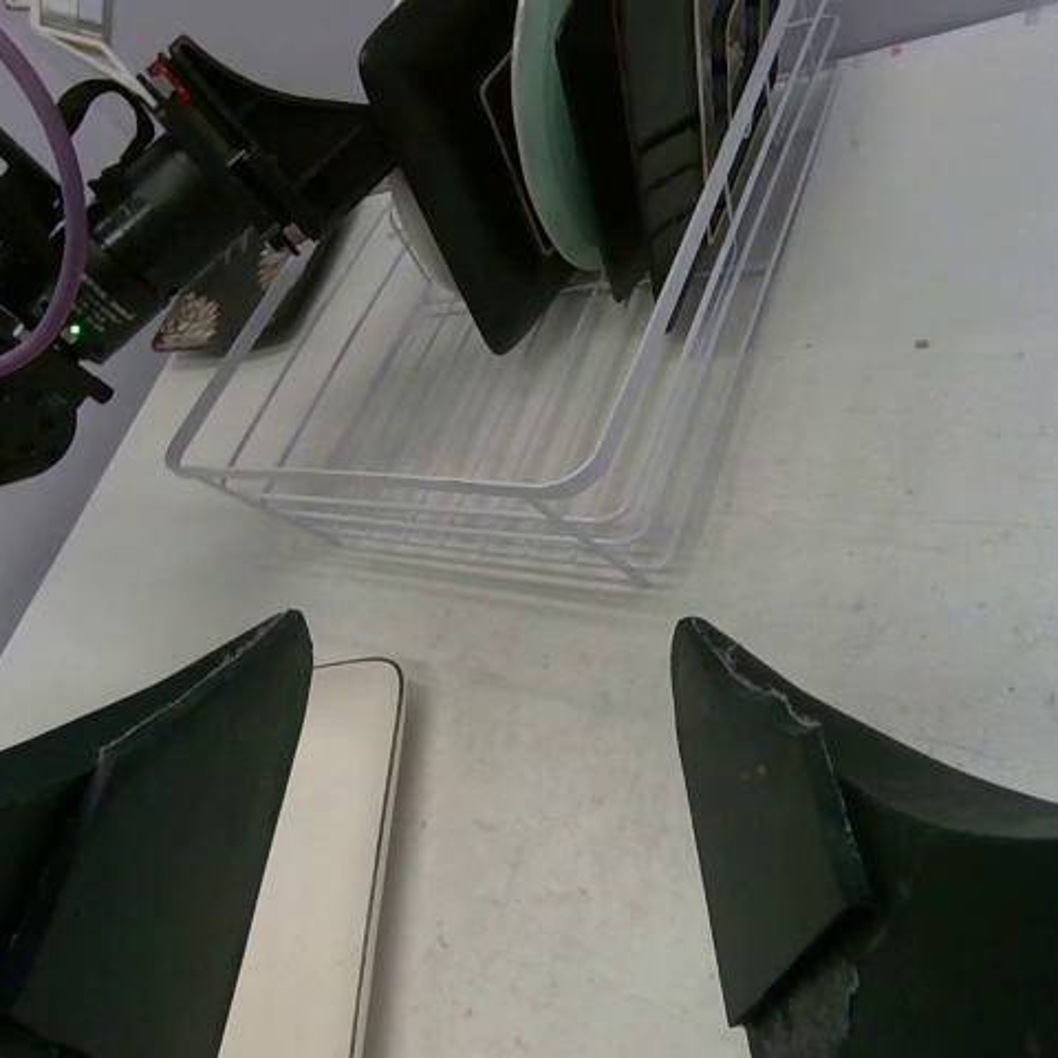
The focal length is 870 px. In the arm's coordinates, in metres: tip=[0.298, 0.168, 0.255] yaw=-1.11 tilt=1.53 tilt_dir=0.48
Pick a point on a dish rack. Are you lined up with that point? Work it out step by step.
Dish rack: at (552, 457)
Spot straight below the gripper: (848, 917)
Gap right in the picture: about -0.112 m
Gap up in the picture: about 0.264 m
Picture right, in the arm's axes = (cos(yaw), sin(yaw)) = (cos(-1.11), sin(-1.11)) = (0.445, -0.896)
Picture up, in the arm's axes = (-sin(yaw), cos(yaw)) = (0.896, 0.445)
Move = gap right * picture right + gap up * picture up = -0.112 * (0.445, -0.896) + 0.264 * (0.896, 0.445) = (0.187, 0.218) m
Target = tip + move = (0.298, 0.168) + (0.187, 0.218) = (0.485, 0.386) m
Distance to move = sqrt(0.187^2 + 0.218^2) = 0.287 m
Lined up (within 0.02 m)? 0.287 >= 0.02, so no
